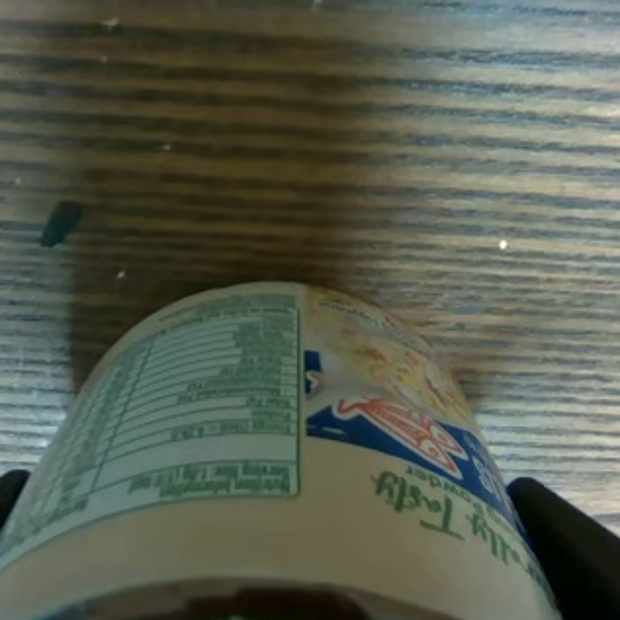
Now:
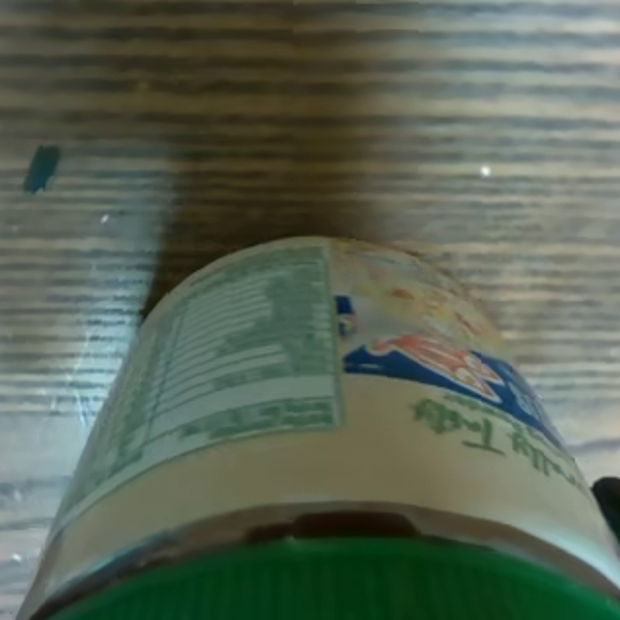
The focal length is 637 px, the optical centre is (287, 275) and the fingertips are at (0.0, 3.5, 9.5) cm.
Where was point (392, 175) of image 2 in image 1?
[408, 243]
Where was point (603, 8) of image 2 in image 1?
out of view
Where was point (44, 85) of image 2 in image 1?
[69, 141]
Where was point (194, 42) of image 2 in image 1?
[220, 107]
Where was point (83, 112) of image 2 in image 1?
[105, 170]
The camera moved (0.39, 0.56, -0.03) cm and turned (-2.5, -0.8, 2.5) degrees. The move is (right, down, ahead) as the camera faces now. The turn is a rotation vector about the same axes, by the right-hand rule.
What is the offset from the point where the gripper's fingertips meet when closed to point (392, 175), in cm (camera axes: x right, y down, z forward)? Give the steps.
Same point in image 1: (408, 243)
Lens distortion: small
Without the rotation = (408, 243) rotated by (2.5, 0.8, -2.5) degrees = (416, 209)
Parallax in y = 209 - 175 = 34 px
Pixels from centre = 209 - 275 = -66 px
Depth = (focal length * move down - pixels from centre * move ahead) / parallax = (637 * 0.56 - (-66) * (-0.03)) / 34 = (356.72 - 1.98) / 34 = 354.74 / 34 = 10.4 cm
Right of the camera = (x - centre x) * depth / focal length = (392 - 287) * 10.4 / 637 = 1.7 cm
Down from the camera = (y - centre y) * depth / focal length = (175 - 275) * 10.4 / 637 = -1.6 cm
From the fingertips = (right, down, depth) - fingertips = (1.7, -1.6, 10.4) - (0.0, 3.5, 9.5) = (1.7, -5.1, 0.9) cm
Between the fingers? no
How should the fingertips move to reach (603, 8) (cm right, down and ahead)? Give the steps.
Same point in image 1: out of view, so can't triangulate
Depth: about 8.9 cm
Right of the camera = (x - centre x) * depth / focal length = (603 - 287) * 8.9 / 637 = 4.4 cm
Down from the camera = (y - centre y) * depth / focal length = (8 - 275) * 8.9 / 637 = -3.7 cm
From the fingertips = (right, down, depth) - fingertips = (4.4, -3.7, 8.9) - (0.0, 3.5, 9.5) = (4.4, -7.2, -0.6) cm
Between the fingers? no
